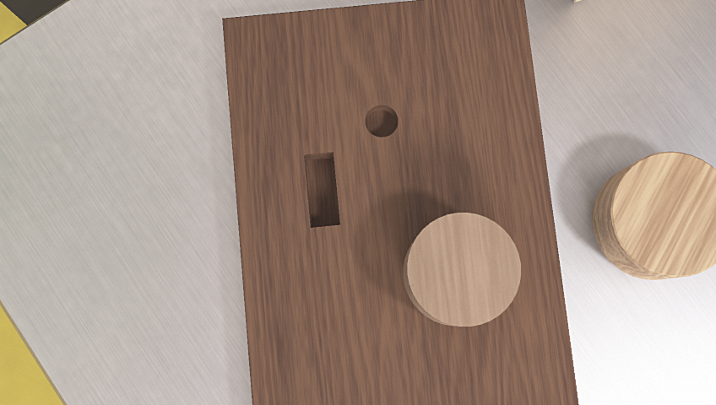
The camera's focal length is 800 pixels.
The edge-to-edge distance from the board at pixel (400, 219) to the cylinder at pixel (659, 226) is 2 cm.
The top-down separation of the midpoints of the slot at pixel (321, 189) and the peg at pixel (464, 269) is 6 cm.
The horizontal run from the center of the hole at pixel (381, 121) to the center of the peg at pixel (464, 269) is 7 cm.
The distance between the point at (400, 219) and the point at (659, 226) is 10 cm.
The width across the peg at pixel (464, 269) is 4 cm.
